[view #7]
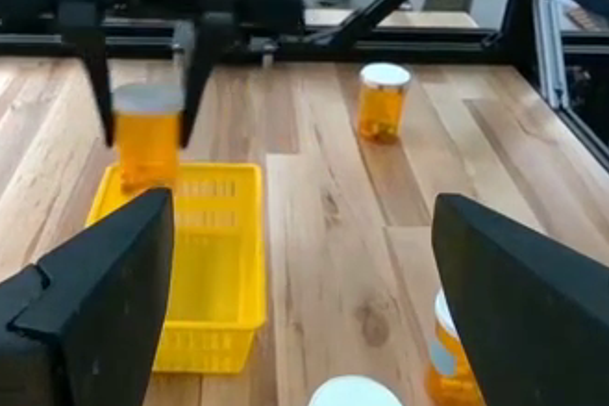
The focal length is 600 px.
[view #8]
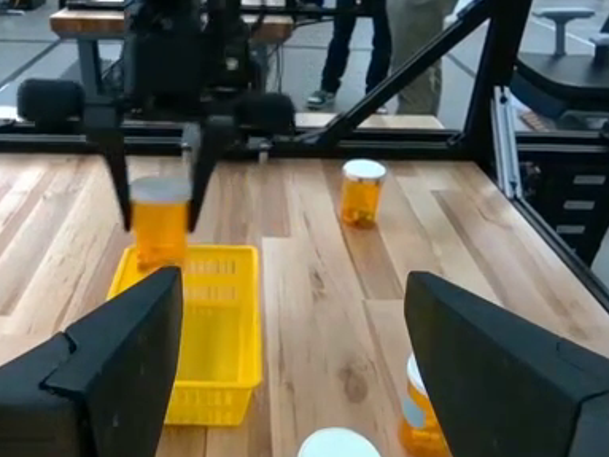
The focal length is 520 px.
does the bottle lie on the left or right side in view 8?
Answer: Right
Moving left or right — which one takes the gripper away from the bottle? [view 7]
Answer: Left
